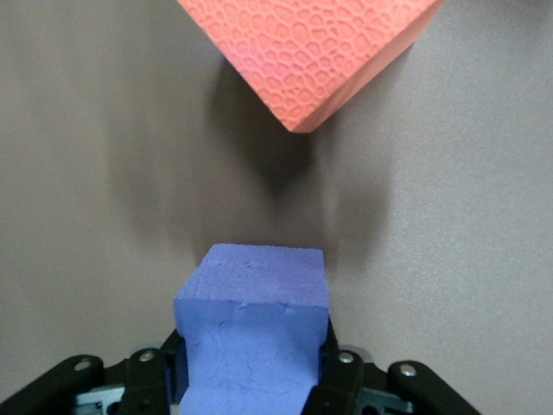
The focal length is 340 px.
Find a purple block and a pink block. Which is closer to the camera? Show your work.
Purple block: pixel (252, 306), depth ≈ 12.4 cm
Pink block: pixel (306, 54), depth ≈ 9.5 cm
Depths: 9.5 < 12.4
Answer: pink block
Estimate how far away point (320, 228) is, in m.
0.170
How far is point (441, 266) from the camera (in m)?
0.162
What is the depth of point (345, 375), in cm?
10.5
